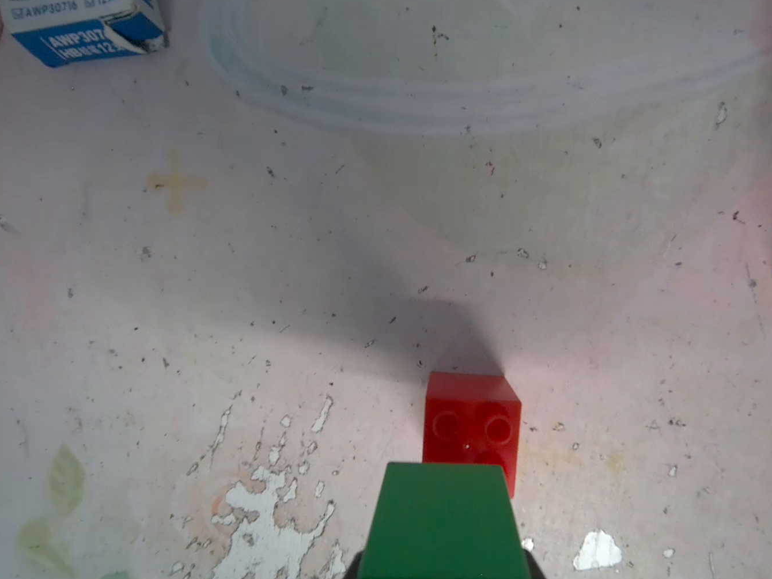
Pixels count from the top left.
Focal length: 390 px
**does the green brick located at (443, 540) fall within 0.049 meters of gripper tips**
yes

